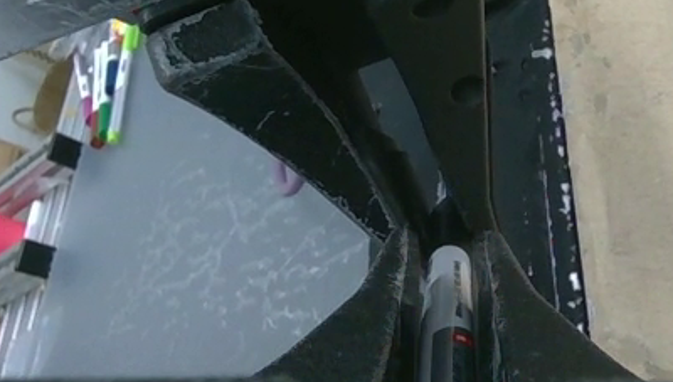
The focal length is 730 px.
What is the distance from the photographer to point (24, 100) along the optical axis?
2911mm

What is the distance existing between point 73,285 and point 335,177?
505 mm

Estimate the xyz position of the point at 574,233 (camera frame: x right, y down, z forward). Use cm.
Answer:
(9.3, 1.7, 27.5)

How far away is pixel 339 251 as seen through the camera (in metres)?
0.377

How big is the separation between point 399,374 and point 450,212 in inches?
4.29

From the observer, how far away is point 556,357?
8.4cm

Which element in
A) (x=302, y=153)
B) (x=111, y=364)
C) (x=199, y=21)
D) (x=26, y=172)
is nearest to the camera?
(x=199, y=21)

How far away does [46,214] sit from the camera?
2.396ft

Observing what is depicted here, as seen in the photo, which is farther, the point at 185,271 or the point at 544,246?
the point at 185,271

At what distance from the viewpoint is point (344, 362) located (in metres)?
0.088

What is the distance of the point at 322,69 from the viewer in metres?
0.158

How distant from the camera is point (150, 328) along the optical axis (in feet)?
1.637

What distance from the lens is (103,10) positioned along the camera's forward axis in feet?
0.276

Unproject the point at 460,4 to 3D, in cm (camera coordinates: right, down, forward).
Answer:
(2.3, -3.4, 13.1)

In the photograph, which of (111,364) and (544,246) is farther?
(111,364)

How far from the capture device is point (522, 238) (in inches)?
11.52

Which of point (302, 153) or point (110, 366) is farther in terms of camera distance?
point (110, 366)

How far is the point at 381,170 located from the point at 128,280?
41.4 centimetres

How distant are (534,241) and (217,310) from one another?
0.220m

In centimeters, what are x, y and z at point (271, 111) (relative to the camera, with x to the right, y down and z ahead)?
(-1.2, -1.6, 15.2)

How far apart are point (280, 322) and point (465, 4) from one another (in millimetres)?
287

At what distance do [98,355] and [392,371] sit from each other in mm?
495

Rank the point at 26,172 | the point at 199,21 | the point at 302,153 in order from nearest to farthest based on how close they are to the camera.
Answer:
the point at 199,21
the point at 302,153
the point at 26,172
